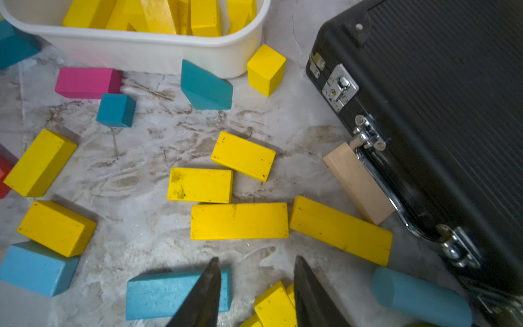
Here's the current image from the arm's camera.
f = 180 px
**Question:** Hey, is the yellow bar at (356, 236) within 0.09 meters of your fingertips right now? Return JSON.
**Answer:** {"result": false}

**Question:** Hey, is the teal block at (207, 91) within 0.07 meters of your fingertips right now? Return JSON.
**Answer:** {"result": false}

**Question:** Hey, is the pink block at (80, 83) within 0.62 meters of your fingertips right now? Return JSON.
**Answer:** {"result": true}

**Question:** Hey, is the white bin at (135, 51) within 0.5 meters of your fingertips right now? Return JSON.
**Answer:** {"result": true}

